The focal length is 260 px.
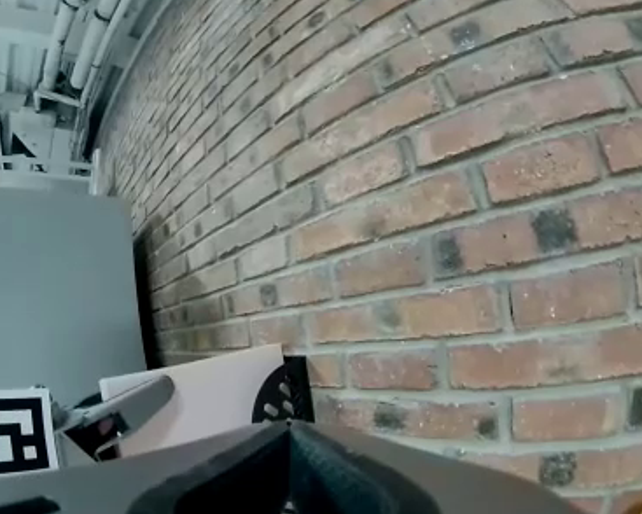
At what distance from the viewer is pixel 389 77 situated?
0.30 metres

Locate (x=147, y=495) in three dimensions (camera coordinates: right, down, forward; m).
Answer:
(-0.039, 0.054, 0.038)

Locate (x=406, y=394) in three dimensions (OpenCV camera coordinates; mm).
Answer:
(100, 152, 269)

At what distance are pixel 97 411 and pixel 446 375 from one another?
32.9 cm

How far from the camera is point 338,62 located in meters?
0.34

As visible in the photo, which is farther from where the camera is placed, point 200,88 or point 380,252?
point 200,88

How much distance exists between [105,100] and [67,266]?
1.66m

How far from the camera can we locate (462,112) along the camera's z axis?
9.93 inches

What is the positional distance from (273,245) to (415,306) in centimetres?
22.3

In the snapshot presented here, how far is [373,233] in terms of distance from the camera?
0.31 m

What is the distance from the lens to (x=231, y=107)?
0.48 meters

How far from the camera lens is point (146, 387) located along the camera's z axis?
192mm

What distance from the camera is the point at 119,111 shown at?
107.2 cm

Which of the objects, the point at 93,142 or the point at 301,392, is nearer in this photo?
the point at 301,392

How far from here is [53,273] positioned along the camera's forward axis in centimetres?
42.6

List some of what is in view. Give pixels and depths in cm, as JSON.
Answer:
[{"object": "holder", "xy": [287, 392], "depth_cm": 31.4}, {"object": "folder", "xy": [203, 395], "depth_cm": 24.4}]

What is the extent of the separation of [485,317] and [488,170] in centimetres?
14.1

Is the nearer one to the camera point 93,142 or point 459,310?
point 459,310
